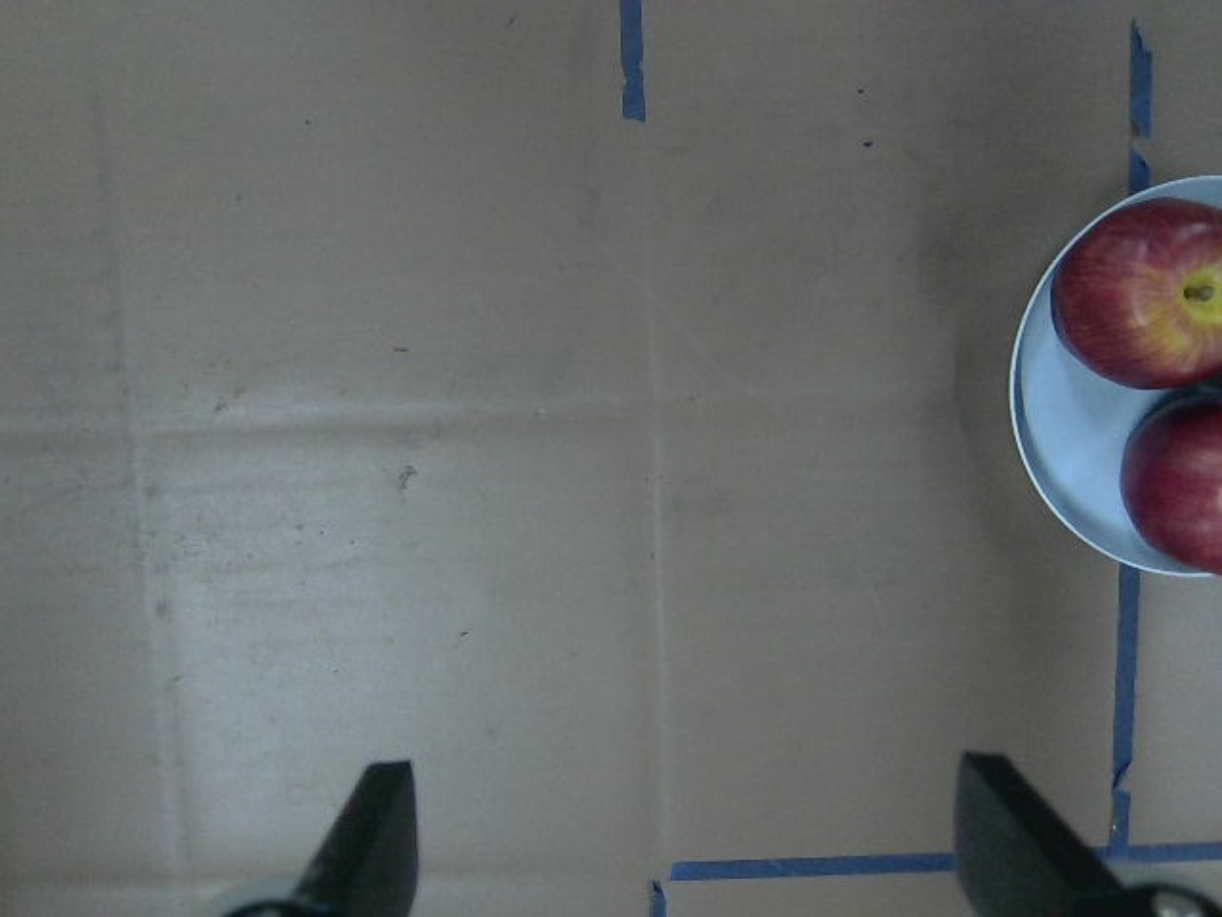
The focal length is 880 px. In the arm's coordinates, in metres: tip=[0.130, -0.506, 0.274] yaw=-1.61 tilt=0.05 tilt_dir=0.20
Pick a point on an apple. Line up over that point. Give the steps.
Apple: at (1138, 281)
Where the gripper would land: (648, 550)
Offset right in the image ~ 0.197 m
Offset up in the image ~ 0.117 m
Image right, in the arm's axes = (cos(yaw), sin(yaw)) = (cos(-1.61), sin(-1.61)) = (-0.039, -0.999)
Image up, in the arm's axes = (-sin(yaw), cos(yaw)) = (0.999, -0.039)
Move = offset right * image right + offset up * image up = 0.197 * (-0.039, -0.999) + 0.117 * (0.999, -0.039) = (0.109, -0.201) m
New position = tip + move = (0.130, -0.506) + (0.109, -0.201) = (0.239, -0.707) m
Distance to move = sqrt(0.109**2 + (-0.201)**2) = 0.229 m
Lined up already (within 0.02 m)? 0.229 >= 0.02, so no
